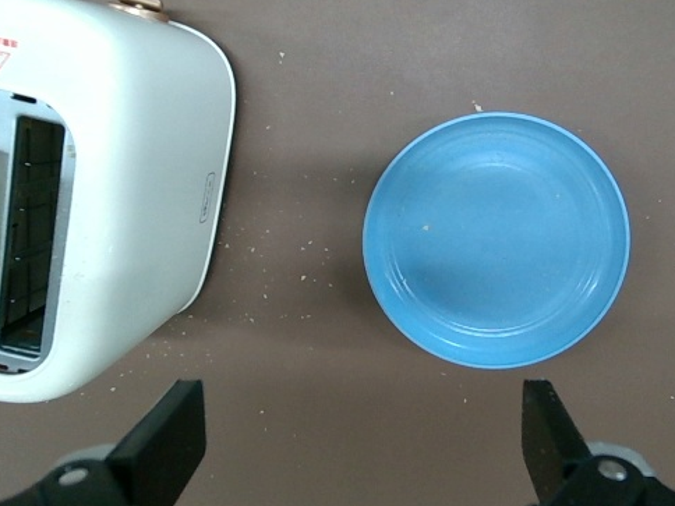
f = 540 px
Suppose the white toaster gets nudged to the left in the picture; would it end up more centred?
No
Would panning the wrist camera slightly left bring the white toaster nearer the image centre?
Yes
